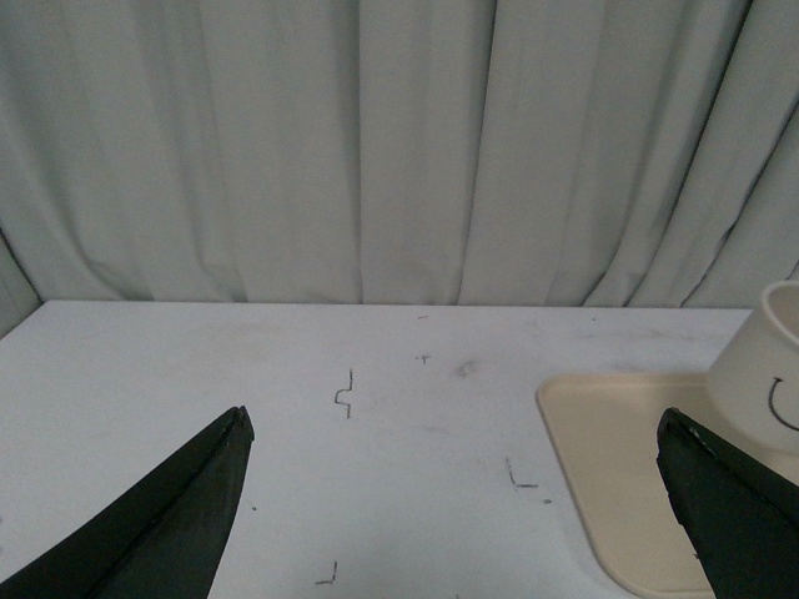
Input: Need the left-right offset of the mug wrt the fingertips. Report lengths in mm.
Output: 249 to the right
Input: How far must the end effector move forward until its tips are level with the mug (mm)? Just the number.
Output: 208
